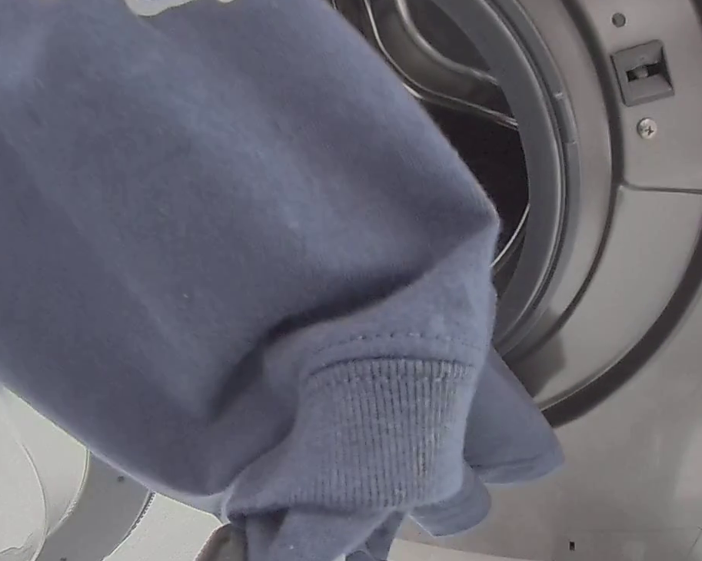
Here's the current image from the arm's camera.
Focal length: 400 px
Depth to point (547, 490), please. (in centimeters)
around 29.4 centimeters
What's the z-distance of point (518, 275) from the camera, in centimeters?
around 20.4 centimeters
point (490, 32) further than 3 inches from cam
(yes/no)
yes
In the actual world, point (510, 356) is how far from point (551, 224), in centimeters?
around 8.8 centimeters
